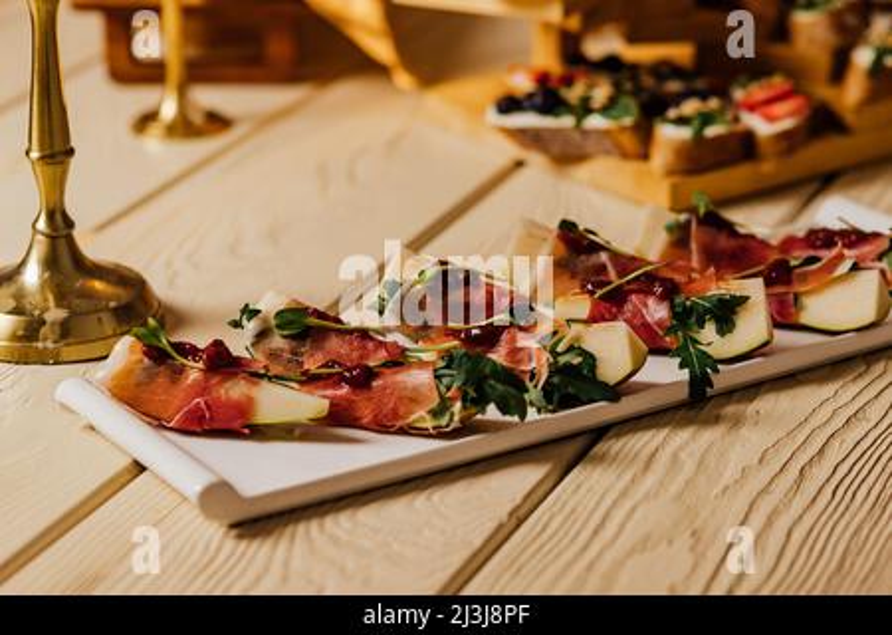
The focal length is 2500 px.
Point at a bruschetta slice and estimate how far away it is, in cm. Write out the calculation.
Location: (573, 118)
Edge pixels: (488, 110), (647, 127)
Size in pixels = √((647 − 488)² + (127 − 110)²) = 160 px
True size ≈ 10.9 cm
Distance from the camera = focal length × true size ÷ size in pixels = 2500 × 10.9 ÷ 160 = 170.3 cm
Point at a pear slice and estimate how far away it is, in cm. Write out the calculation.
Location: (609, 348)
Edge pixels: (569, 328), (641, 366)
Size in pixels = √((641 − 569)² + (366 − 328)²) = 81 px
True size ≈ 4.2 cm
Distance from the camera = focal length × true size ÷ size in pixels = 2500 × 4.2 ÷ 81 = 129.6 cm
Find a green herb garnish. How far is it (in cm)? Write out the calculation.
Location: (690, 330)
Edge pixels: (690, 397), (712, 294)
Size in pixels = √((712 − 690)² + (397 − 294)²) = 105 px
True size ≈ 5.7 cm
Distance from the camera = focal length × true size ÷ size in pixels = 2500 × 5.7 ÷ 105 = 135.7 cm
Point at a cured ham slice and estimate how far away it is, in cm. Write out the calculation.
Location: (201, 393)
Edge pixels: (98, 374), (324, 415)
Size in pixels = √((324 − 98)² + (415 − 374)²) = 230 px
True size ≈ 11.8 cm
Distance from the camera = focal length × true size ÷ size in pixels = 2500 × 11.8 ÷ 230 = 128.3 cm
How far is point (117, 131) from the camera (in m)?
1.799
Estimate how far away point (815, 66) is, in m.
1.806
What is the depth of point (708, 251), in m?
1.464
